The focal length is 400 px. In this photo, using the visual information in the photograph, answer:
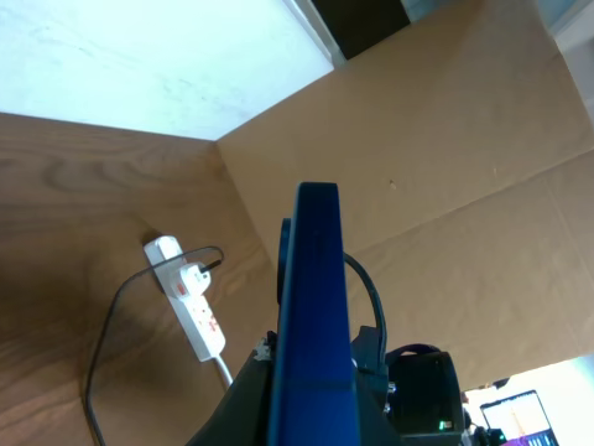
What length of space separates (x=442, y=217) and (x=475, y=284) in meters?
0.171

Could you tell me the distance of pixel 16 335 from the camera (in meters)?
0.405

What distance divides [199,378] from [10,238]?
329mm

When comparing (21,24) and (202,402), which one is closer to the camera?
(21,24)

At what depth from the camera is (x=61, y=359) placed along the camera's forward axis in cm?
43.6

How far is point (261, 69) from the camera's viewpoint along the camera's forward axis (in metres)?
0.750

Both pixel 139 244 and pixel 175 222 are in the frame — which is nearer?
pixel 139 244

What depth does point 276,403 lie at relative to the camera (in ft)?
0.200

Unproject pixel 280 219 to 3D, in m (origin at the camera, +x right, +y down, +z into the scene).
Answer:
(-0.042, -0.008, 1.028)

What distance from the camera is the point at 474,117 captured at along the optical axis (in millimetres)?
833

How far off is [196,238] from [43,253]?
0.324m

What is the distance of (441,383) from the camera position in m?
0.276

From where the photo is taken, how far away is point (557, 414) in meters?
3.126

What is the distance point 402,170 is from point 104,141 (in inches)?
23.92

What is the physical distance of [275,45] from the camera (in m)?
0.672

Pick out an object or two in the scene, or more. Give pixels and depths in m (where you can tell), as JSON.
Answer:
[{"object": "phone", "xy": [316, 309]}, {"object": "brown cardboard wall", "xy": [463, 148], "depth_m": 0.855}]

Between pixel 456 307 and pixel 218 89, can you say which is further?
pixel 456 307

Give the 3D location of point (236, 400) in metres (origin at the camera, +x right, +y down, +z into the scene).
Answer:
(-0.010, 0.030, 0.068)
